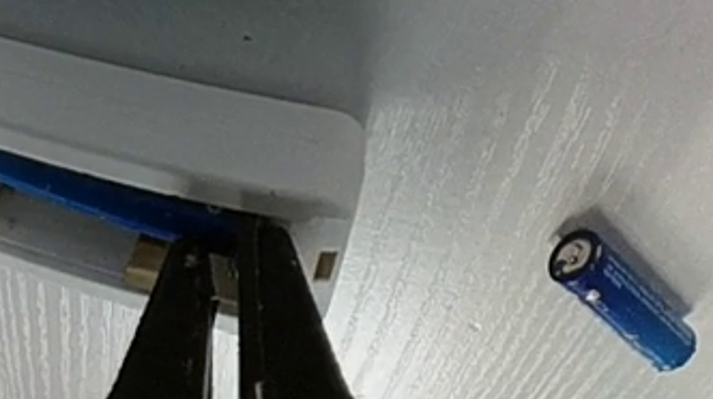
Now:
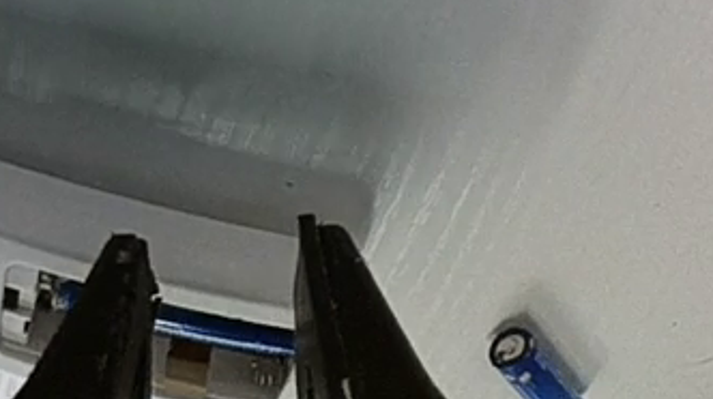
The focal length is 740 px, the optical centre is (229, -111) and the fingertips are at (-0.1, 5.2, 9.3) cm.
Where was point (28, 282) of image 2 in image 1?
out of view
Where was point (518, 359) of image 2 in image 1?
[582, 272]
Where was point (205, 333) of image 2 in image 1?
[156, 221]
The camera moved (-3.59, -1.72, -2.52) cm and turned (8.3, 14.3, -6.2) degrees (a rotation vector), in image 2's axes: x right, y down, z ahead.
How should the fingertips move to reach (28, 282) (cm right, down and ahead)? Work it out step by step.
Same point in image 1: out of view, so can't triangulate
Depth by eye ≈ 10.6 cm
Right of the camera ≈ -3.3 cm
Down from the camera ≈ 6.4 cm
Offset = (right, down, depth) - fingertips = (-3.3, 6.4, 10.6) - (-0.1, 5.2, 9.3) = (-3.2, 1.2, 1.3) cm
Between the fingers? maybe
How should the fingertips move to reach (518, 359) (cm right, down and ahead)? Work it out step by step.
Same point in image 1: (582, 272)
Lens distortion: too large to triangulate
Depth by eye ≈ 12.5 cm
Right of the camera ≈ 6.0 cm
Down from the camera ≈ 9.8 cm
Offset = (right, down, depth) - fingertips = (6.0, 9.8, 12.5) - (-0.1, 5.2, 9.3) = (6.1, 4.6, 3.2) cm
Between the fingers? no
